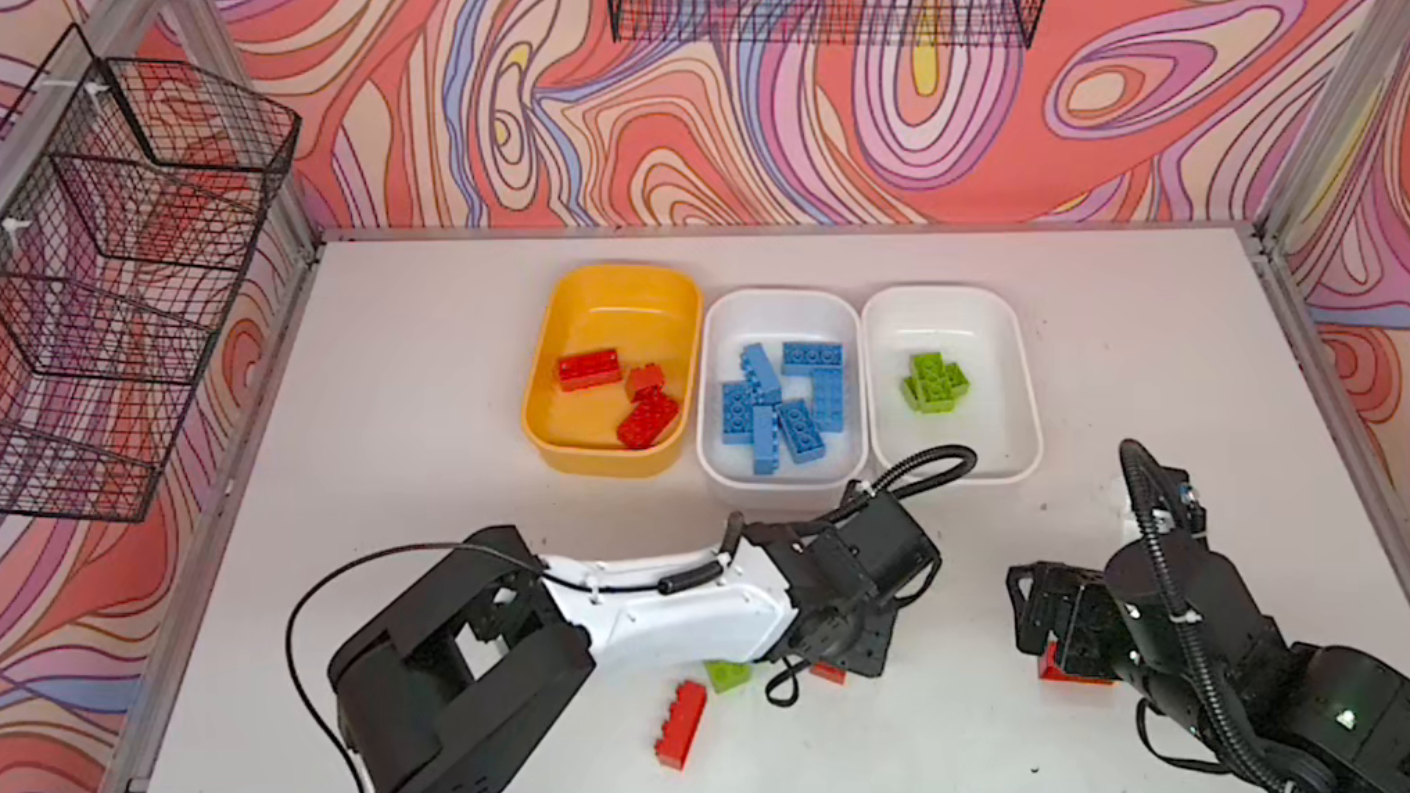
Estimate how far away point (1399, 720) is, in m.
0.521
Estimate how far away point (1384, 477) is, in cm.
108.0
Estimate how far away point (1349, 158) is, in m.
1.155
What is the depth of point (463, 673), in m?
0.505
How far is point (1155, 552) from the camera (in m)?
0.547
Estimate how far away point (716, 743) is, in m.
0.855
